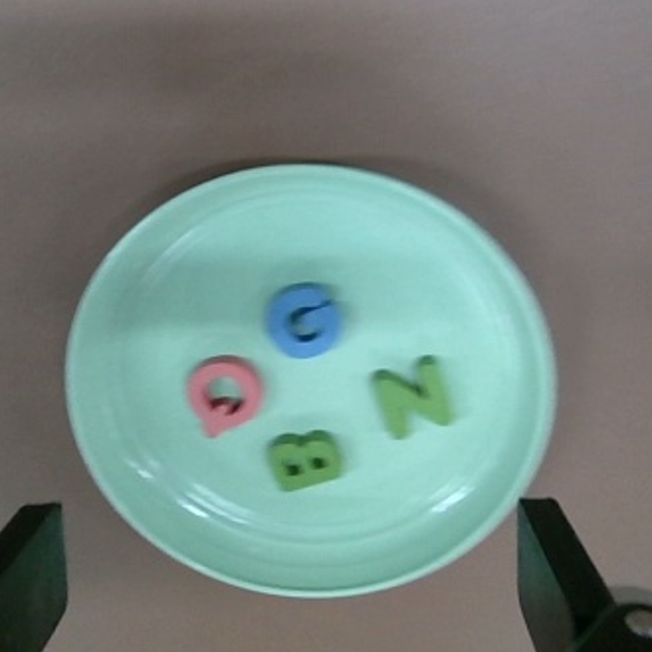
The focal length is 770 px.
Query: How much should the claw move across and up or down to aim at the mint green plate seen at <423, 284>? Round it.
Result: right by 5 cm, up by 2 cm
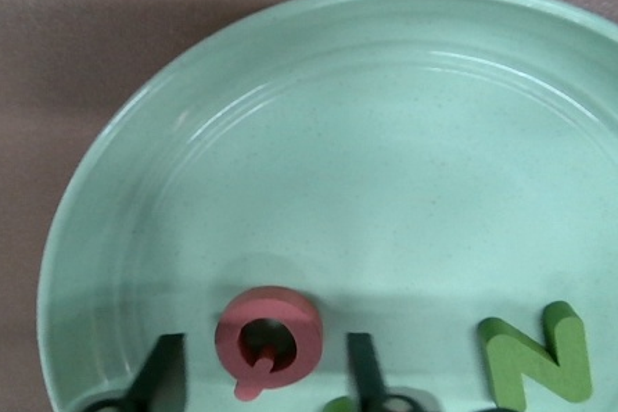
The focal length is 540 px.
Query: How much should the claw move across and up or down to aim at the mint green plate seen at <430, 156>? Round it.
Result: right by 5 cm, up by 6 cm
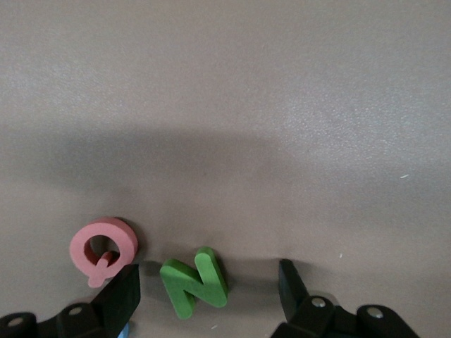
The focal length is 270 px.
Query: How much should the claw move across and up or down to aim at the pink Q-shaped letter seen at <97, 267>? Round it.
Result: left by 6 cm, up by 1 cm
